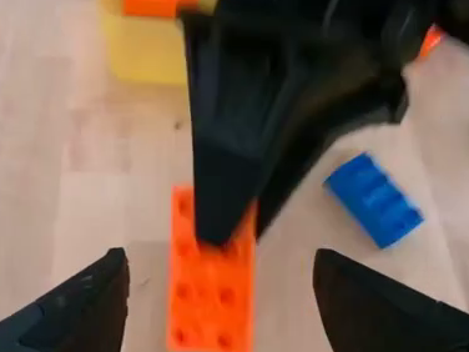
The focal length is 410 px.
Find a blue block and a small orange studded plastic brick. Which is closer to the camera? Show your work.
Blue block: at (359, 182), depth ~ 28.3 cm
Small orange studded plastic brick: at (210, 330), depth ~ 12.9 cm
Depths: 12.9 < 28.3
Answer: small orange studded plastic brick
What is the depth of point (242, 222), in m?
0.13
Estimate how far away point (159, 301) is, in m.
0.25
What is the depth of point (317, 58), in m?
0.11
